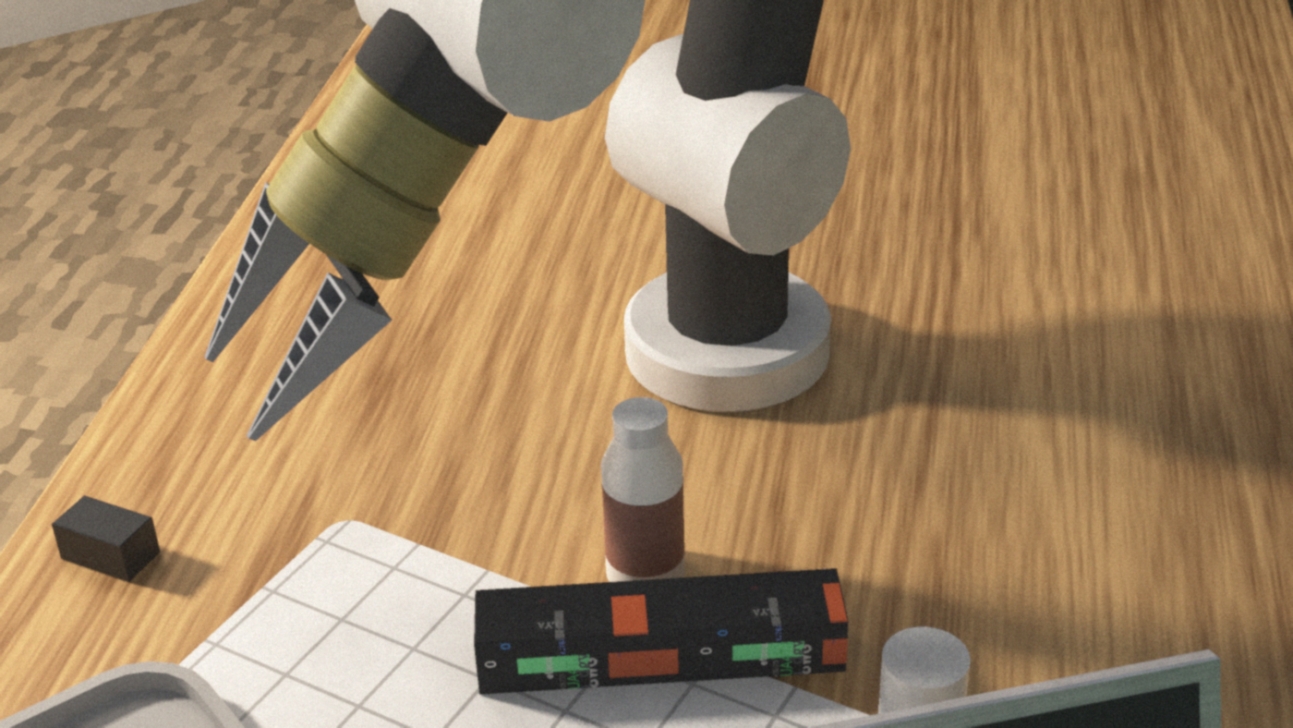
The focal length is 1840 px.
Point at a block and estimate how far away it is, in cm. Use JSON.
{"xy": [106, 538], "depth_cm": 105.2}
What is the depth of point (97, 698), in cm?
97.3
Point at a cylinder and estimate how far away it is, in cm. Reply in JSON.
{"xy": [923, 669], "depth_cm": 90.7}
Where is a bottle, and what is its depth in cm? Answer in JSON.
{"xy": [643, 495], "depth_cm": 99.8}
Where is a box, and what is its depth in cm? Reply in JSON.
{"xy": [659, 631], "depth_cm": 95.9}
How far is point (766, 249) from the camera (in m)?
1.122
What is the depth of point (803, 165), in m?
1.110
